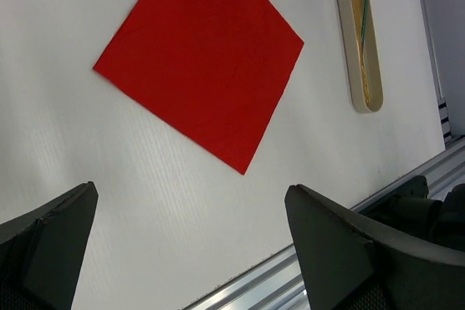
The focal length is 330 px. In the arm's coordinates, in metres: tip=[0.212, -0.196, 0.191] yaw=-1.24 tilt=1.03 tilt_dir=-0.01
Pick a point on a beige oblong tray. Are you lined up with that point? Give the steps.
Beige oblong tray: at (371, 104)
Going straight down, the gripper lands at: (101, 182)
Error right in the image ≈ 0.387 m
Error up in the image ≈ 0.108 m
Image right, in the arm's axes = (cos(yaw), sin(yaw)) = (cos(-1.24), sin(-1.24)) = (0.325, -0.946)
Image up, in the arm's axes = (-sin(yaw), cos(yaw)) = (0.946, 0.325)
Move = error right × image right + error up × image up = 0.387 × (0.325, -0.946) + 0.108 × (0.946, 0.325) = (0.228, -0.331) m
Target = tip + move = (0.212, -0.196) + (0.228, -0.331) = (0.440, -0.527) m
Length of the move = √(0.228² + (-0.331)²) = 0.402 m
Lined up (within 0.02 m)? 0.402 ≥ 0.02, so no
